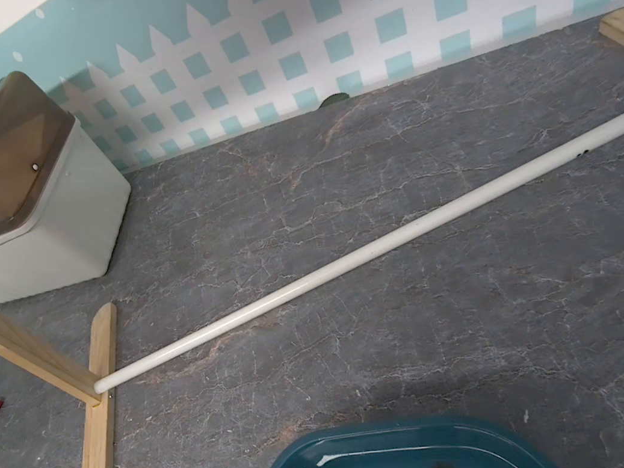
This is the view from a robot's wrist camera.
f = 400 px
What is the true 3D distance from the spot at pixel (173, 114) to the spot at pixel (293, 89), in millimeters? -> 189mm.
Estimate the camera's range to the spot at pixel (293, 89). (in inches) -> 22.8in.
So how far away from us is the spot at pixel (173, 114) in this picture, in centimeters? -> 61.4cm.
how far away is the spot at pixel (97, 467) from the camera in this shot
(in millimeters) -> 346mm.
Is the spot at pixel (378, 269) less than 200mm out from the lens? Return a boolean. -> False
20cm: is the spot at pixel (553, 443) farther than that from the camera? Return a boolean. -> True
